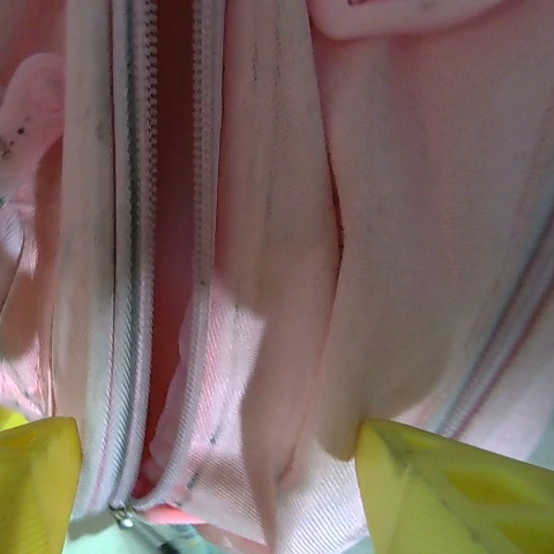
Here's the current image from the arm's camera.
1. How far apart sideways are the gripper tips and the open zip at (x=127, y=231), and in what direction?
left: 0.017 meters
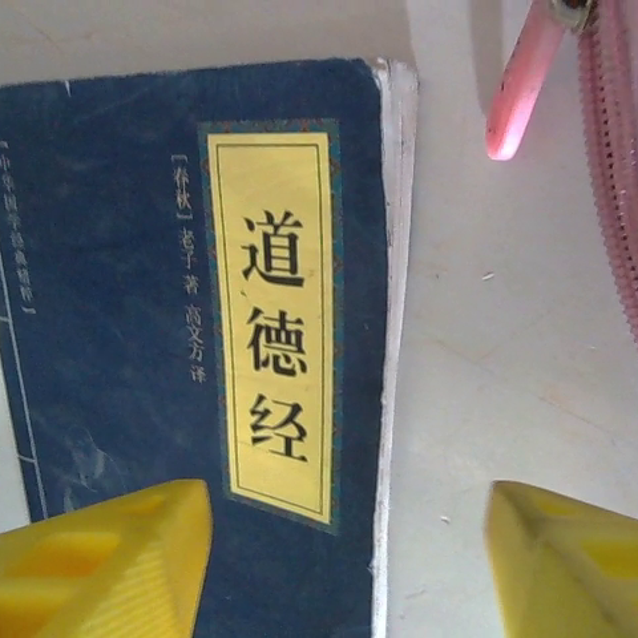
2. How far apart sideways are the gripper tips and the navy book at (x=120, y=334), and in what direction?
left: 0.062 meters
